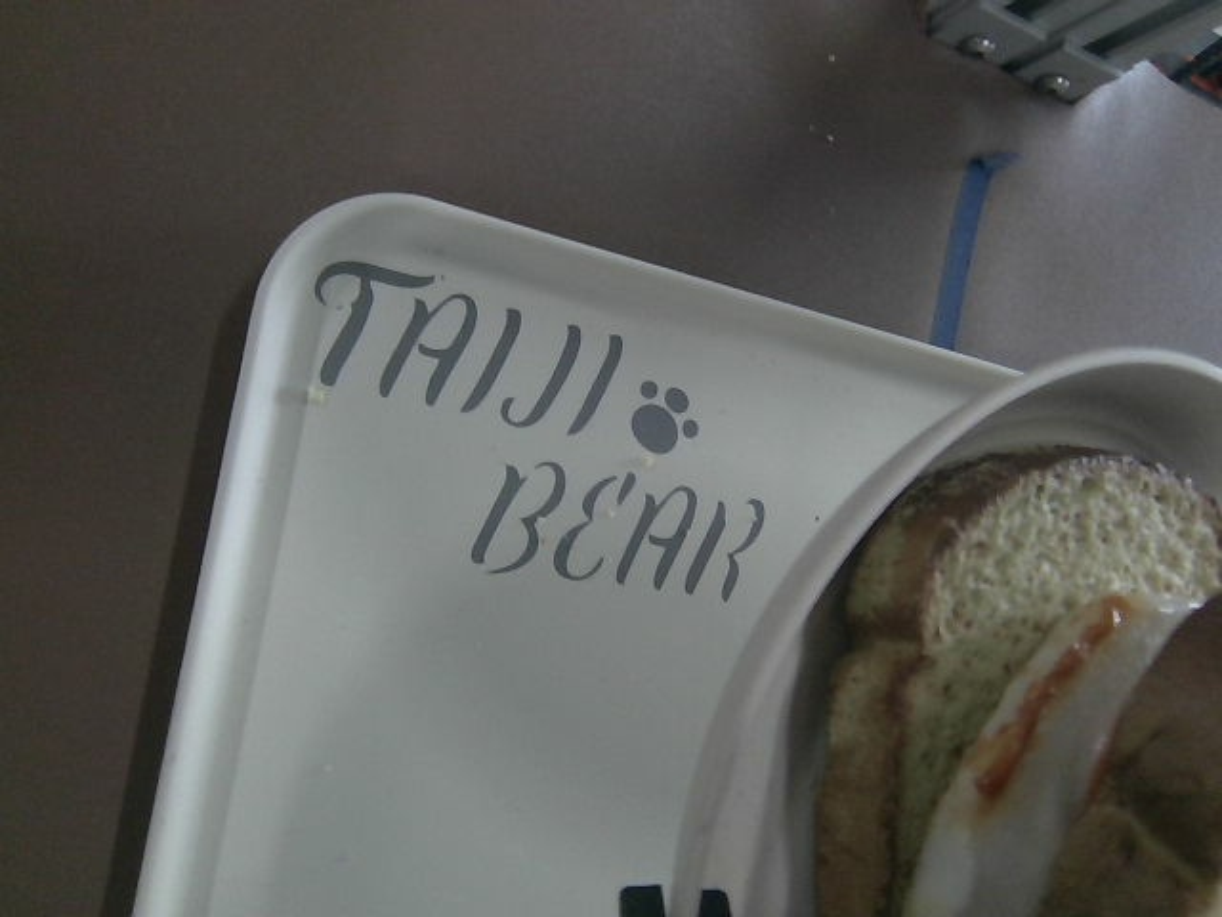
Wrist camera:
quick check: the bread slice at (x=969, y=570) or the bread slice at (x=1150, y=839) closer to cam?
That's the bread slice at (x=1150, y=839).
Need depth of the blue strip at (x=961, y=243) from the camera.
Somewhere near 11.3 inches.
